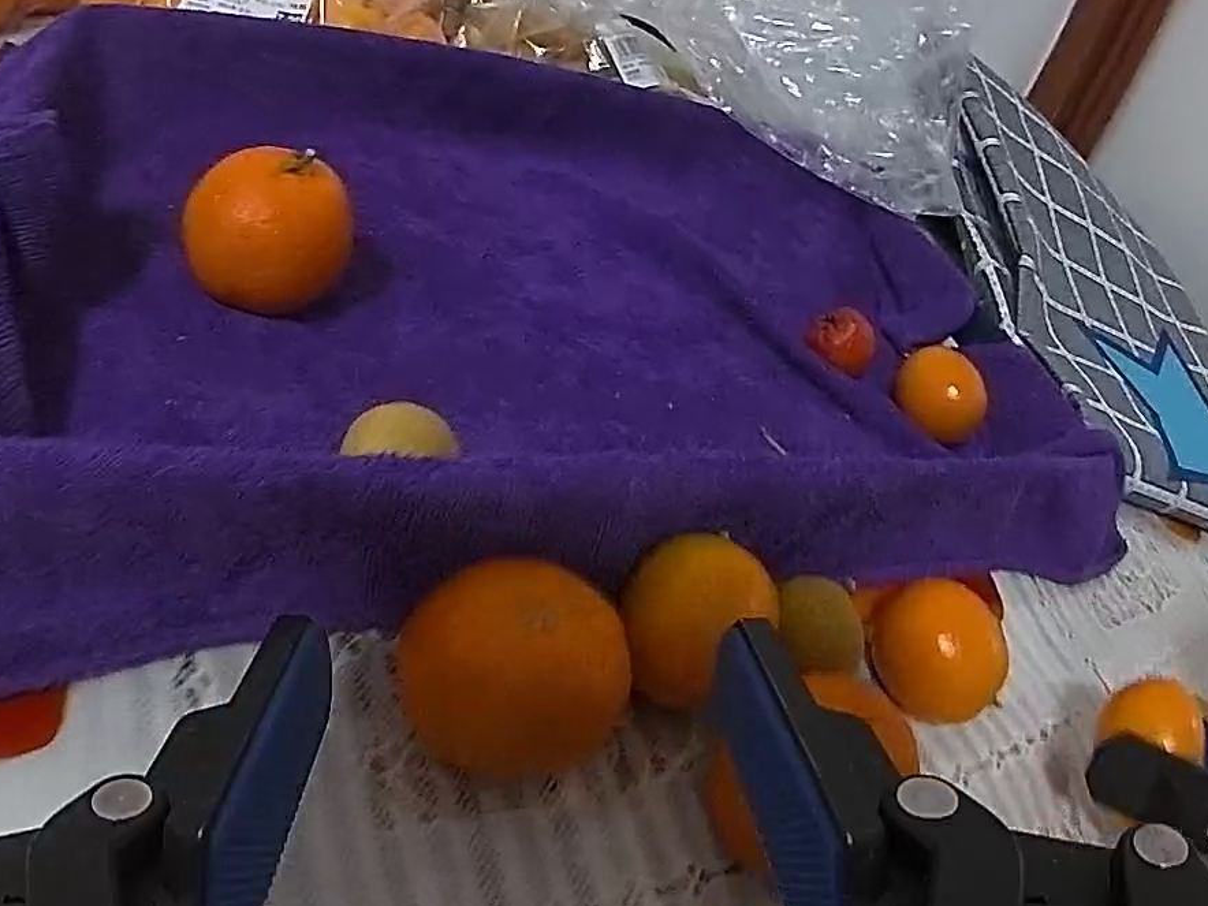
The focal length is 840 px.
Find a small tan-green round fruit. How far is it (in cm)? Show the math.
Location: (396, 429)
Opposite edges: (348, 427), (453, 431)
Size in the image = sqrt((453 - 348)^2 + (431 - 427)^2) = 105 px
True size ≈ 2.0 cm
Depth = focal length * true size / size in the image = 840 * 2.0 / 105 = 16.0 cm
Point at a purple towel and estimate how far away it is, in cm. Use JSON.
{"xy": [40, 466], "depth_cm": 11.1}
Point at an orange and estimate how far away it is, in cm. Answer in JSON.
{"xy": [267, 220], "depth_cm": 18.1}
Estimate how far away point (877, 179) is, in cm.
33.3
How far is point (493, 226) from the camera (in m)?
0.27
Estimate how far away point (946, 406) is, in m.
0.25
